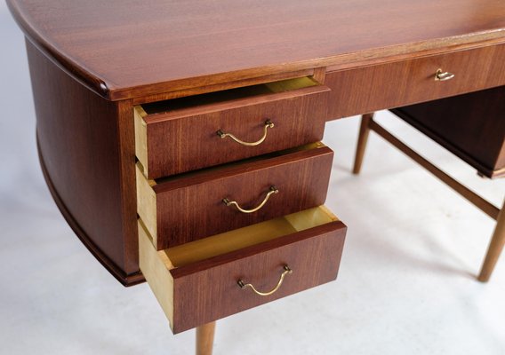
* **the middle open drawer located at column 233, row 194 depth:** 1.6 m
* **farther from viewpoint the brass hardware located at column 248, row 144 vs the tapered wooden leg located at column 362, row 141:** the tapered wooden leg
